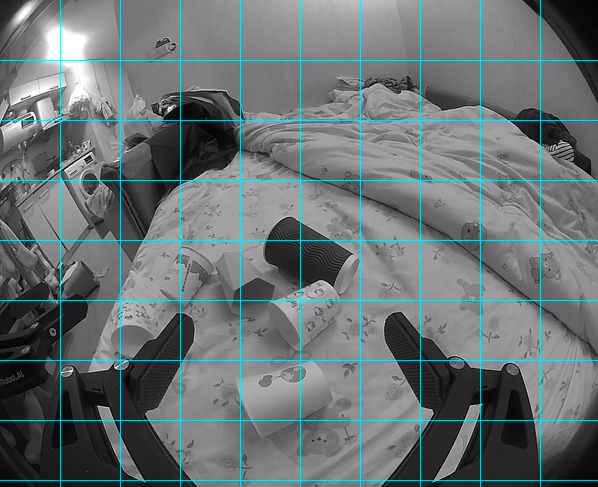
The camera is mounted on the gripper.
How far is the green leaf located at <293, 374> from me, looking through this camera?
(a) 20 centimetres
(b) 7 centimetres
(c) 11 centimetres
a
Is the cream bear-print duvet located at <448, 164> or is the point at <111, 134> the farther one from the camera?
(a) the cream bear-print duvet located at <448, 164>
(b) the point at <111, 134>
b
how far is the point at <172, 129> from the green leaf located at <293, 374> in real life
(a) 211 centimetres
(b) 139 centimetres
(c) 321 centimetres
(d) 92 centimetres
d
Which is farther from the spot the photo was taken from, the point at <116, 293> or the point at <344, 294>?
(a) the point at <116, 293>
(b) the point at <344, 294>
a
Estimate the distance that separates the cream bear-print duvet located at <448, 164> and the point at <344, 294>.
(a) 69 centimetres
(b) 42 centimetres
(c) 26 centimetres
b
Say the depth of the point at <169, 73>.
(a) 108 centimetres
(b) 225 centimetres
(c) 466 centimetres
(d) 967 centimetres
a
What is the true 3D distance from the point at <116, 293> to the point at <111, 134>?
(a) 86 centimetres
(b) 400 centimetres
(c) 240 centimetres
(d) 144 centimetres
c
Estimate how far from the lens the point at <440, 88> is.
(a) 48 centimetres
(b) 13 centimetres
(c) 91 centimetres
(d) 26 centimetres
c
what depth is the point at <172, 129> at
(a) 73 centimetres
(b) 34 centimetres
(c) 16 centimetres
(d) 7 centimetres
a
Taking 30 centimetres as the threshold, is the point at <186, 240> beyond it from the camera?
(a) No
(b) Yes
b
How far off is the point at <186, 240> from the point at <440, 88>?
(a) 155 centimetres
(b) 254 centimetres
a
